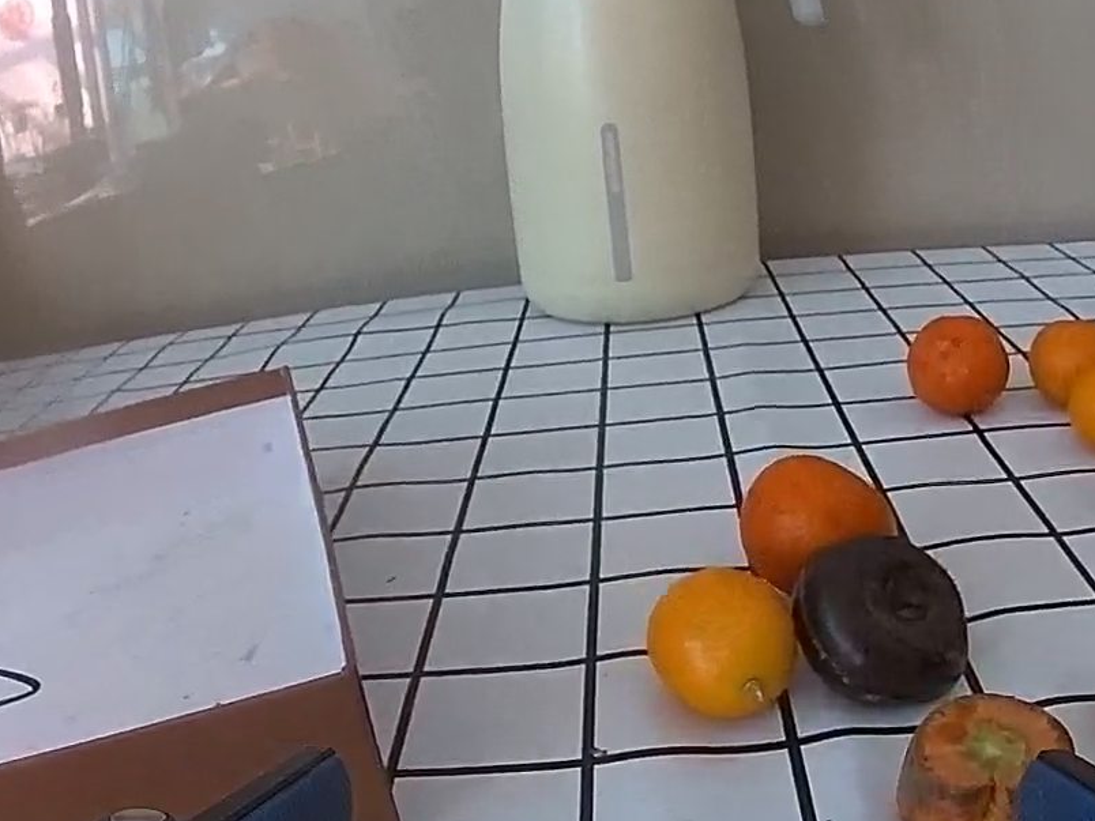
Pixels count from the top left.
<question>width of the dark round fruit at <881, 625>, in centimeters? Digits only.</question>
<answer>4.1</answer>
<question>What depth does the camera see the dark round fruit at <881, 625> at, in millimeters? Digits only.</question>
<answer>224</answer>
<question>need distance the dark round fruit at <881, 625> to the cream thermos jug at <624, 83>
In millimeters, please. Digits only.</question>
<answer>336</answer>
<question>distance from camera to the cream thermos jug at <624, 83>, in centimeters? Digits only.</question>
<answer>45.8</answer>
